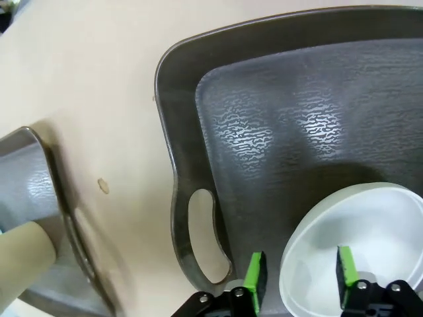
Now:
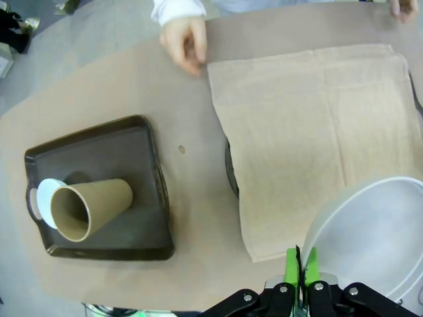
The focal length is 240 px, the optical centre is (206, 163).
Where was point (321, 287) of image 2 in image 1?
on the gripper
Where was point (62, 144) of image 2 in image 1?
out of view
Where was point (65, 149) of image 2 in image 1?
out of view
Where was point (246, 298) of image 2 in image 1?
on the gripper
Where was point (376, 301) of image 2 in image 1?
on the gripper
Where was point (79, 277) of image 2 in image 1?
out of view
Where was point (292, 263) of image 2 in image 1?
on the gripper
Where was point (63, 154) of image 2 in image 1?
out of view
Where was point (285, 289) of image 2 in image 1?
on the gripper
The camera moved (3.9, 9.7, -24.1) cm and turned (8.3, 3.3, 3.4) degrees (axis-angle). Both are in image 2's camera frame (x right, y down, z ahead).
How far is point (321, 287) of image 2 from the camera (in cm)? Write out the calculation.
Same point in image 1: it moves with the camera, so can't triangulate
Estimated depth ≈ 8.6 cm
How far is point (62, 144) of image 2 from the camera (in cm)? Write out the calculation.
Same point in image 1: out of view, so can't triangulate
Estimated depth ≈ 37.4 cm
